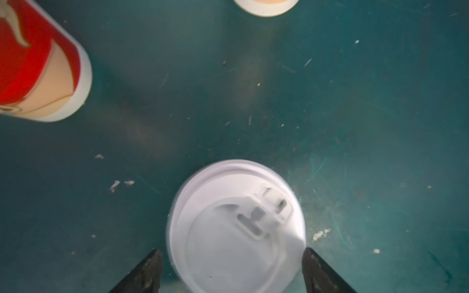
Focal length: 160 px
**In the camera on the hand, the white lid at column 264, row 11 is how much up or down from the gripper center line?**
4.8 in up

**Where is the white lid at column 264, row 11 left-right relative to the gripper fingers, and how far?**
0.9 in right

**What is the forward (approach-axis) distance from the jaw tips to the white lid at column 264, row 11?**
3.1 in

